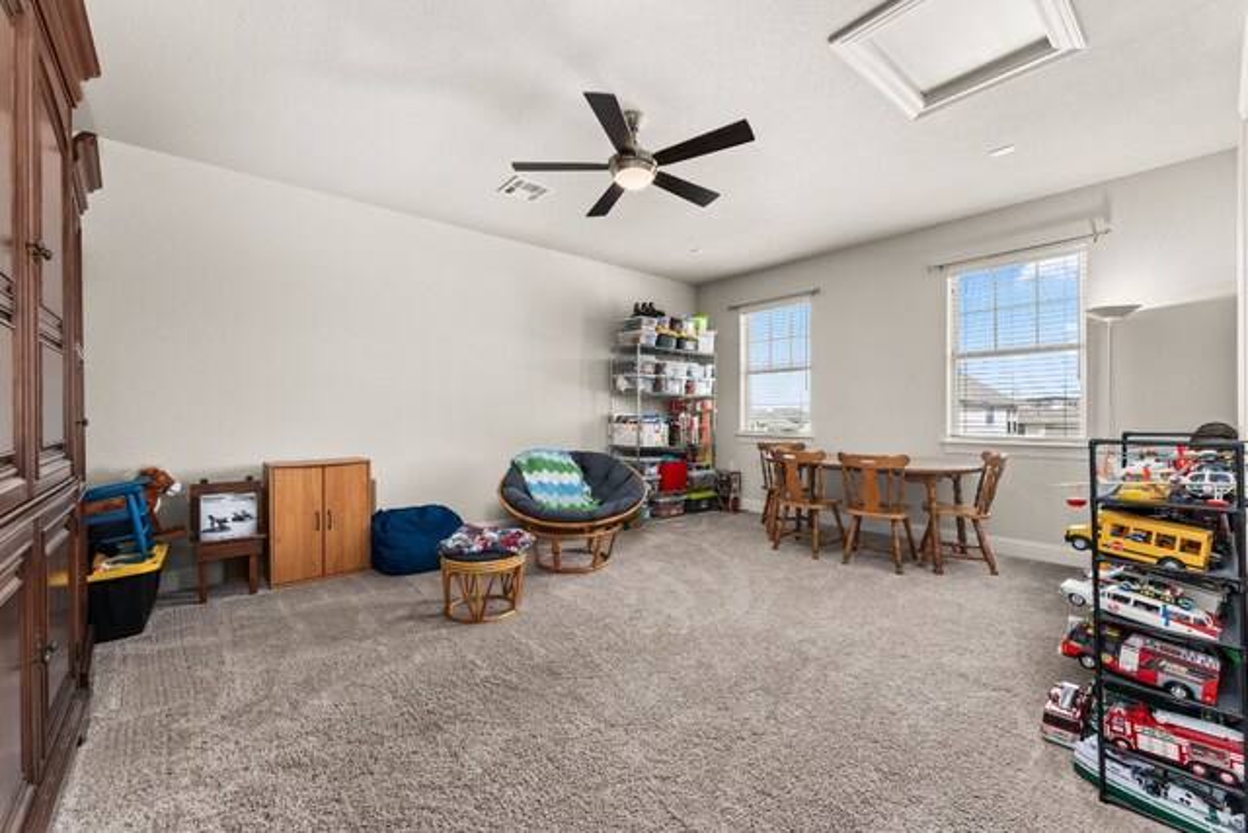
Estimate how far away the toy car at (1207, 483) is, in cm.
142.1
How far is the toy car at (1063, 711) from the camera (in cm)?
179.6
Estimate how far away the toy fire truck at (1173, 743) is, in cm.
144.9
